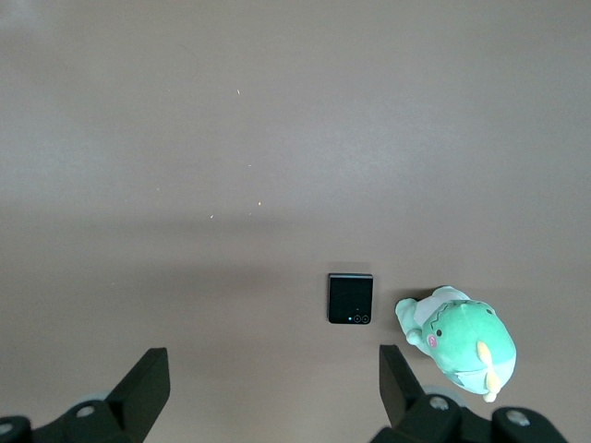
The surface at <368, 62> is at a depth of 55.2 cm.
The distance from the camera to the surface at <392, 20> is 54.3 cm.
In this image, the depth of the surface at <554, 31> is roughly 53.9 cm.
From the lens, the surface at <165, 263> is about 59.7 cm away.
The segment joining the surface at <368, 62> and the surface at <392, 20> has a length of 7.1 cm.
